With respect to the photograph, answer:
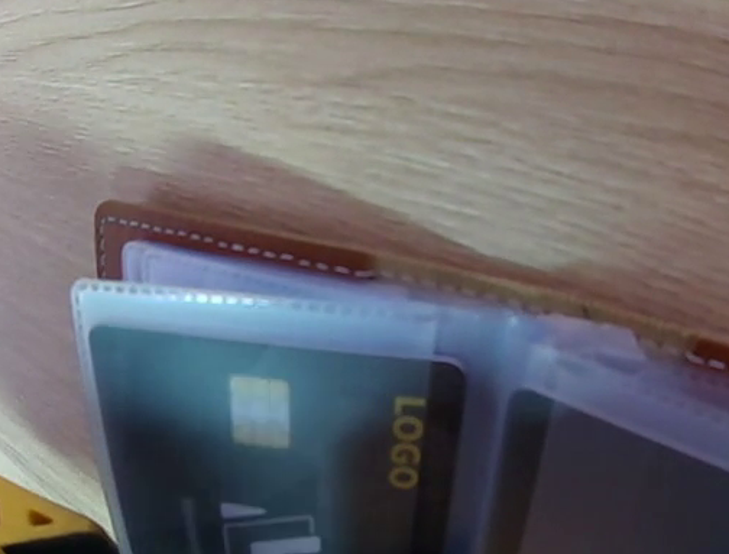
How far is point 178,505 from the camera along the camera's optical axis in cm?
9.0

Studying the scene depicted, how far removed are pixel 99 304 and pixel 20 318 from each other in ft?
0.293

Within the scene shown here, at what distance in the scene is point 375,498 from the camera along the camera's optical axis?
3.27 inches

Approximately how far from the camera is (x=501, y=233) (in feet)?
0.252

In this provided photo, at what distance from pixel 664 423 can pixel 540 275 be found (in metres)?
0.025

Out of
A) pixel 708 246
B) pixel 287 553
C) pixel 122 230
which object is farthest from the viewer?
pixel 122 230

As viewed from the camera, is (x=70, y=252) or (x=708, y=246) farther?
(x=70, y=252)

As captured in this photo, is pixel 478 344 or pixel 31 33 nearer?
pixel 478 344

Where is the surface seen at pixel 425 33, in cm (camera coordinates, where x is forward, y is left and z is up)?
(7.5, -0.8, 3.2)

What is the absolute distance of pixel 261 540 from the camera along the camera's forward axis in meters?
0.089

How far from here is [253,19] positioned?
87 millimetres

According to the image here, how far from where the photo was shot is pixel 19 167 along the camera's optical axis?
131 millimetres

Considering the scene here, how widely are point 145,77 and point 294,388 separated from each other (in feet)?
0.210

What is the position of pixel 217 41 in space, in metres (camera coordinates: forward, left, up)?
(0.092, 0.024, 0.038)

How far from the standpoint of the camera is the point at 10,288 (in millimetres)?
147

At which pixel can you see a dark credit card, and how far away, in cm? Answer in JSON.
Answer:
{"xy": [240, 478], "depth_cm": 8.6}

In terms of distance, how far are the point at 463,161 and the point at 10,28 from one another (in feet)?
0.405

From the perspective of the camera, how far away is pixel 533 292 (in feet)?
0.251
